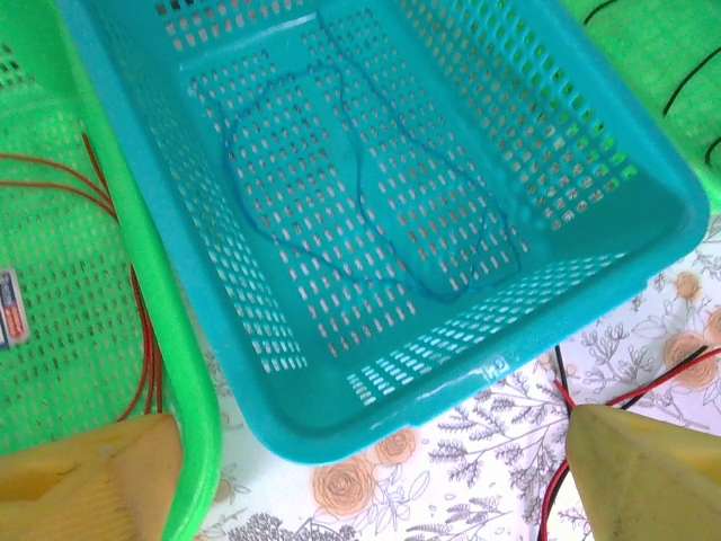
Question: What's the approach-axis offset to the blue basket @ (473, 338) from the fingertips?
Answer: 0.120 meters.

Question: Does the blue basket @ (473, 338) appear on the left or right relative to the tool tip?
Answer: Right.

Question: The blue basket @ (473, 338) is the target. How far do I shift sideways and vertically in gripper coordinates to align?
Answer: Right by 0.054 meters; down by 0.059 meters.

